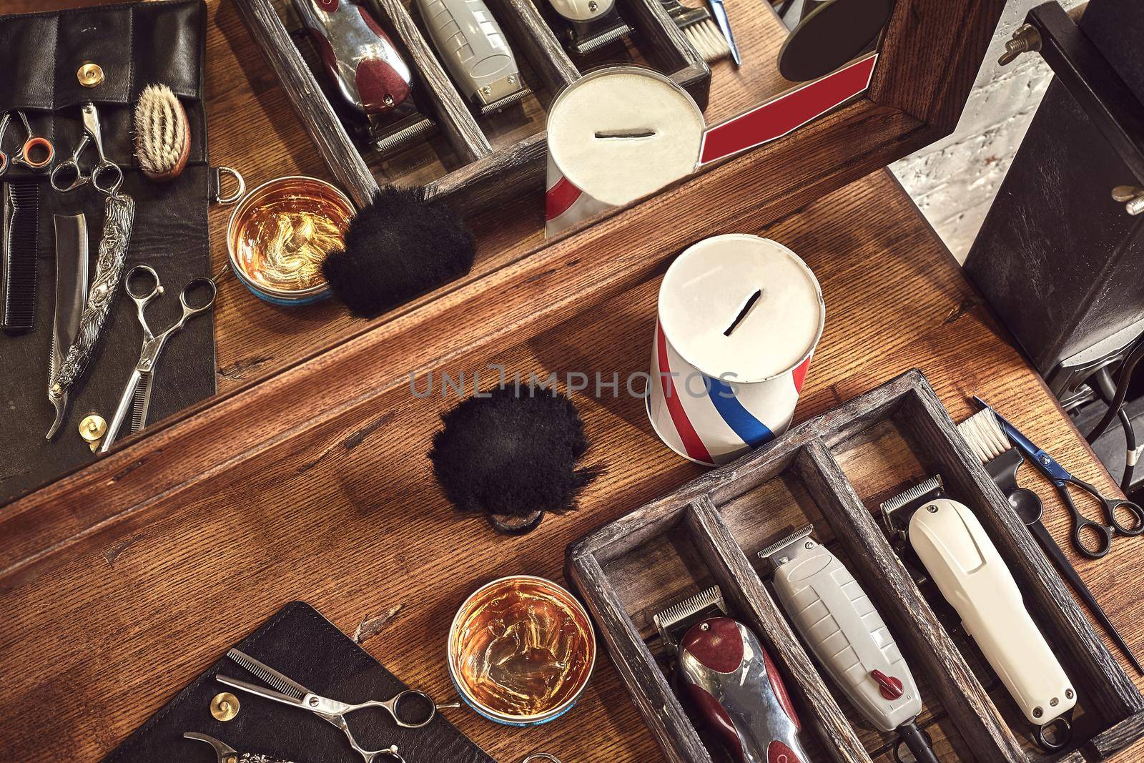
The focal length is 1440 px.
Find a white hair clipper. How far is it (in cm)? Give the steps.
Location: (985, 602)
Edge pixels: (912, 488), (1067, 739)
Size in the image = √((1067 - 912)² + (739 - 488)²) = 295 px
Actual size ≈ 17.0 cm
Distance from the camera = focal length · actual size / size in the image = 1440 · 17.0 / 295 = 83.0 cm
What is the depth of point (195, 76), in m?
0.960
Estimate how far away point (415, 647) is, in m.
0.868
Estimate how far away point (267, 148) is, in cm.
95.2
